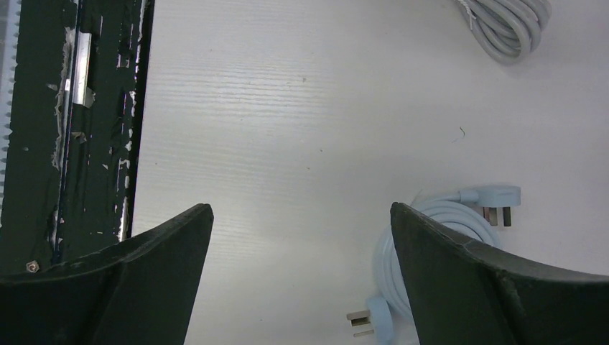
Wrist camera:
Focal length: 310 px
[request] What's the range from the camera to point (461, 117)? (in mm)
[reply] Maybe 297 mm.
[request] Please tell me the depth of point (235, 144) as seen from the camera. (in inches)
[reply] 11.6 in from the camera.
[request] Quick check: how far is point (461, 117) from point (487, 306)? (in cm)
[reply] Close to 26.5 cm.
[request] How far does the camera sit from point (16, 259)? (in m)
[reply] It's roughly 0.283 m from the lens.
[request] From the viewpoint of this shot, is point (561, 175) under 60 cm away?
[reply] yes
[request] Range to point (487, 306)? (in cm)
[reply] It's about 7.1 cm away.
